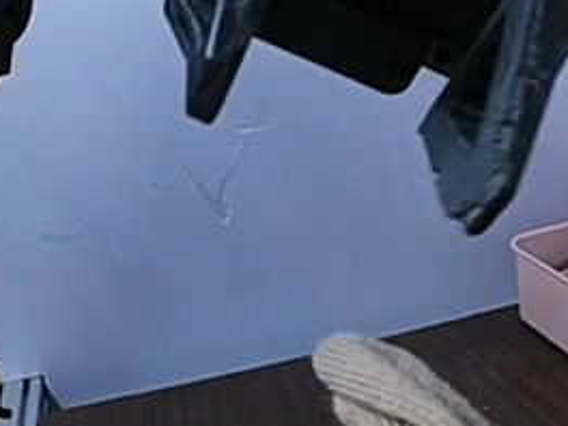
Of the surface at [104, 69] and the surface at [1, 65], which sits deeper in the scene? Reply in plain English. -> The surface at [104, 69] is further away.
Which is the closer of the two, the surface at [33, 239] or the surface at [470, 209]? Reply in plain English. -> The surface at [470, 209], I think.
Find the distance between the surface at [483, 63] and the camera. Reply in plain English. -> Approximately 171 millimetres.
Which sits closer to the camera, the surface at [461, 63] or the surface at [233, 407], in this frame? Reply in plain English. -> Closer: the surface at [461, 63]
